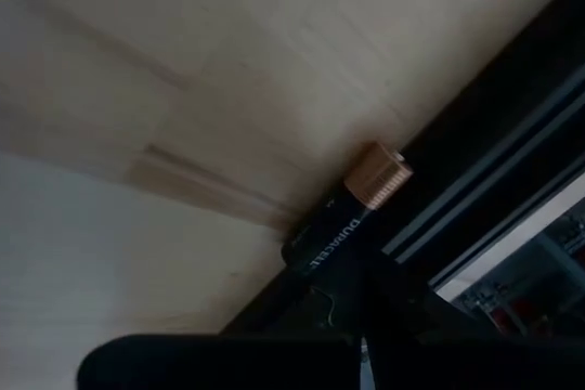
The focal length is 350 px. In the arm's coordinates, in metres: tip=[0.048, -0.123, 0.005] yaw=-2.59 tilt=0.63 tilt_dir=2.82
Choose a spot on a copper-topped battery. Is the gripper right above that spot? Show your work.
Copper-topped battery: at (348, 221)
Going straight down, the gripper lands at: (331, 214)
Error right in the picture ≈ 0.001 m
Error up in the picture ≈ 0.008 m
Picture right, in the arm's axes = (cos(yaw), sin(yaw)) = (cos(-2.59), sin(-2.59)) = (-0.852, -0.524)
Picture up, in the arm's axes = (-sin(yaw), cos(yaw)) = (0.524, -0.852)
Move = error right × picture right + error up × picture up = 0.001 × (-0.852, -0.524) + 0.008 × (0.524, -0.852) = (0.003, -0.007) m
Target = tip + move = (0.048, -0.123) + (0.003, -0.007) = (0.051, -0.130) m
Length of the move = √(0.003² + (-0.007)²) = 0.008 m
Lined up (within 0.02 m)? 0.008 < 0.02, so yes
